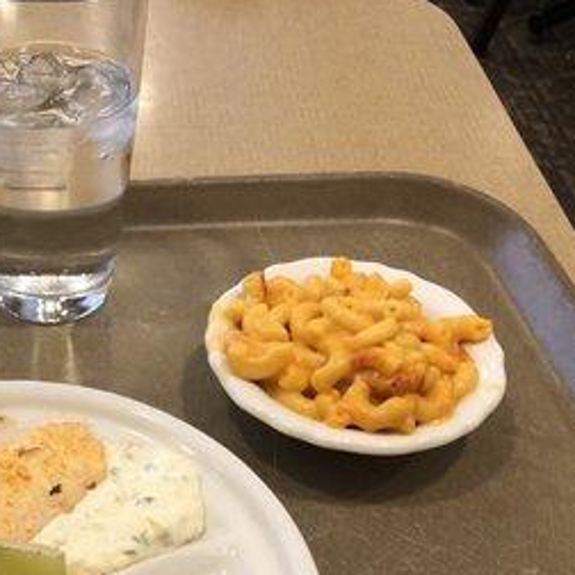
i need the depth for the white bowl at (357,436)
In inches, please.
25.6 inches.
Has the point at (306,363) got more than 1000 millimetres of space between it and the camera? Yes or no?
No.
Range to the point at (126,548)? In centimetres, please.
63.3 centimetres.
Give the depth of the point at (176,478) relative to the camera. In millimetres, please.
649 millimetres.
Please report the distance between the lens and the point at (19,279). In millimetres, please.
746 millimetres.
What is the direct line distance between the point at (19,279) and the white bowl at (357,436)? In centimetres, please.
18.3 centimetres.
